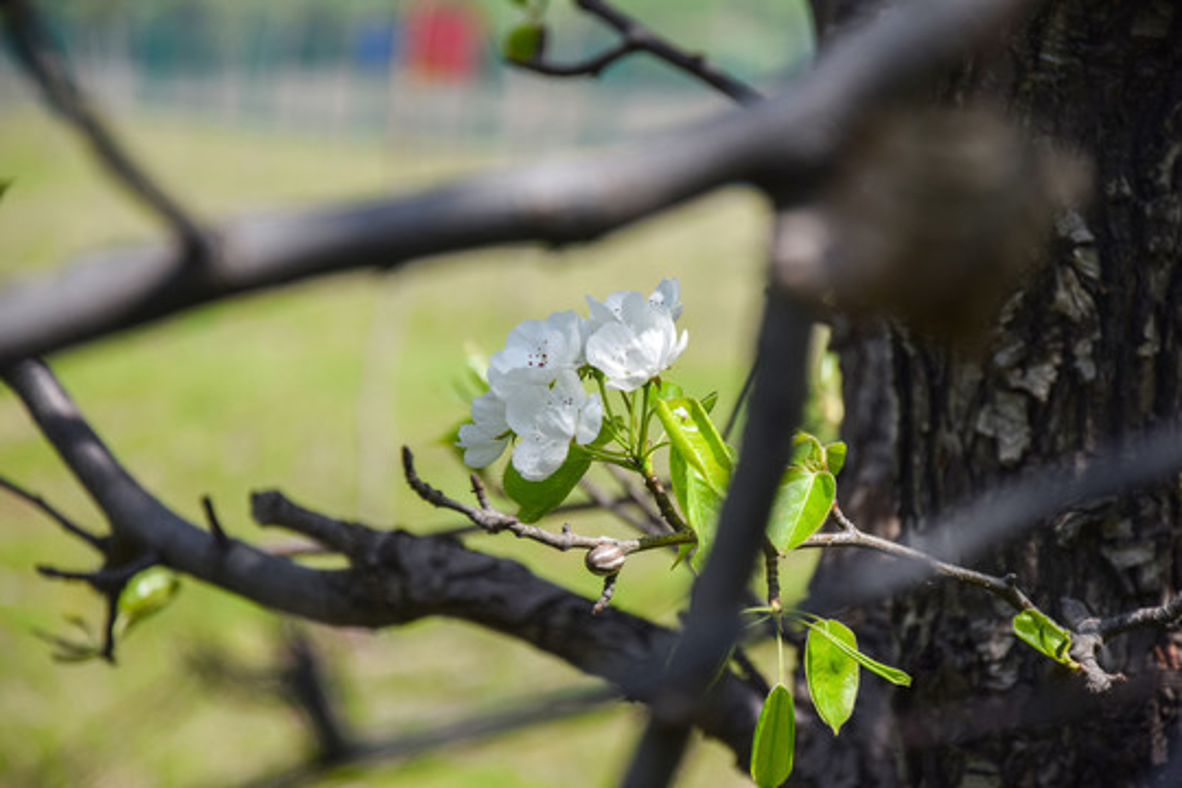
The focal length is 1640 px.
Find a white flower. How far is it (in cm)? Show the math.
Position in the image: (550, 423)
Opposite edges: (517, 469), (581, 381)
Size in the image = sqrt((581 - 517)^2 + (469 - 381)^2) = 109 px
Physical size ≈ 3.6 cm
Distance from the camera = focal length * physical size / size in the image = 1640 * 3.6 / 109 = 54.2 cm
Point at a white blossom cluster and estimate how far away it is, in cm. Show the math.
Position in the image: (561, 371)
Opposite edges: (465, 458), (679, 292)
Size in the image = sqrt((679 - 465)^2 + (458 - 292)^2) = 271 px
Physical size ≈ 9.1 cm
Distance from the camera = focal length * physical size / size in the image = 1640 * 9.1 / 271 = 55.1 cm
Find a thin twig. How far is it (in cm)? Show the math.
Position in the image: (530, 530)
Opposite edges: (408, 482), (692, 539)
Size in the image = sqrt((692 - 408)^2 + (539 - 482)^2) = 290 px
Physical size ≈ 9.3 cm
Distance from the camera = focal length * physical size / size in the image = 1640 * 9.3 / 290 = 52.6 cm
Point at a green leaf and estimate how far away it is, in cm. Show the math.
Position in the image: (697, 467)
Opposite edges: (684, 397), (701, 565)
Size in the image = sqrt((701 - 684)^2 + (565 - 397)^2) = 169 px
Physical size ≈ 5.2 cm
Distance from the camera = focal length * physical size / size in the image = 1640 * 5.2 / 169 = 50.5 cm
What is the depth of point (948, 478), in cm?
65.8
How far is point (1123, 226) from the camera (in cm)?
61.9
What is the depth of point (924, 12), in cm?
30.9
